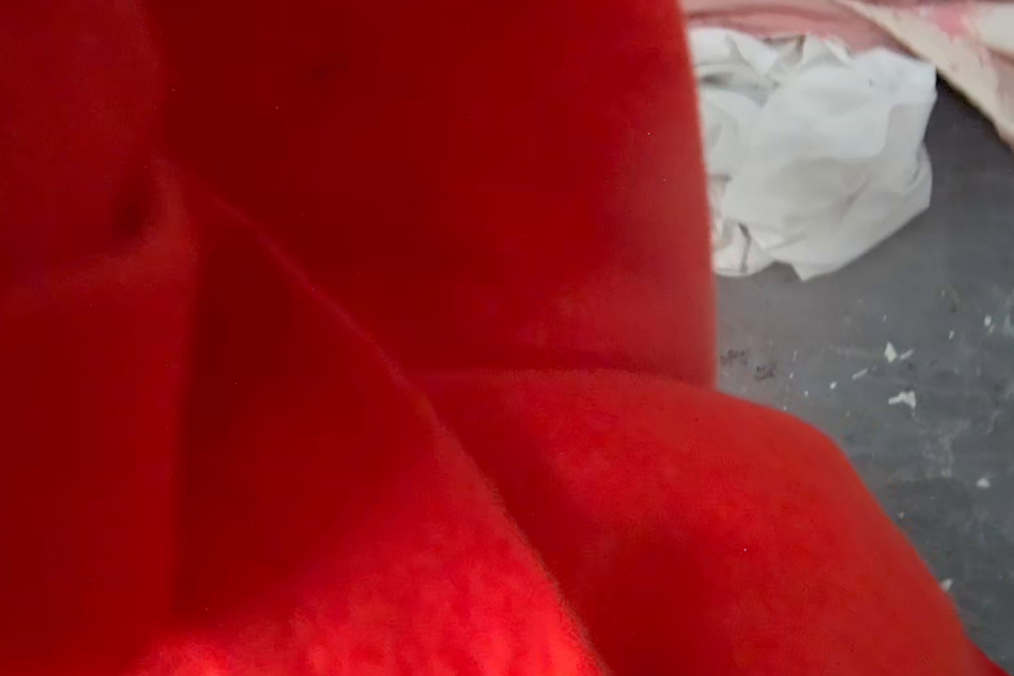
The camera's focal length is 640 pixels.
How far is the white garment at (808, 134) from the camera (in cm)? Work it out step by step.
Actual size ~ 12.6 cm
Edges: (801, 277), (814, 37)
Apparent size = sqrt((814 - 801)**2 + (277 - 37)**2) = 240 px
Depth = focal length * actual size / apparent size = 640 * 12.6 / 240 = 33.6 cm
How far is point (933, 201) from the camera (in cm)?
34.2
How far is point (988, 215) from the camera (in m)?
0.326
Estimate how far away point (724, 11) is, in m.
0.376
